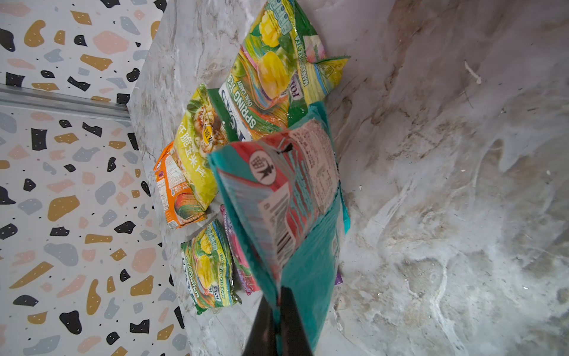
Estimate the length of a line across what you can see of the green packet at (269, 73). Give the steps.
Actual size ~ 12.5 cm
Endpoints: (228, 112), (315, 31)
Apparent size = sqrt((315 - 228)**2 + (112 - 31)**2) = 119 px
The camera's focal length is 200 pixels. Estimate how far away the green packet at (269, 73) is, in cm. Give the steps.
Distance from the camera = focal length * actual size / apparent size = 200 * 12.5 / 119 = 21.0 cm
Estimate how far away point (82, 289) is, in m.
0.44
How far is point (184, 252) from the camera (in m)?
0.39
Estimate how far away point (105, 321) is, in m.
0.45
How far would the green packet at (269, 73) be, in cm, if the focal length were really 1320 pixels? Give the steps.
Distance from the camera = focal length * actual size / apparent size = 1320 * 12.5 / 119 = 138.7 cm
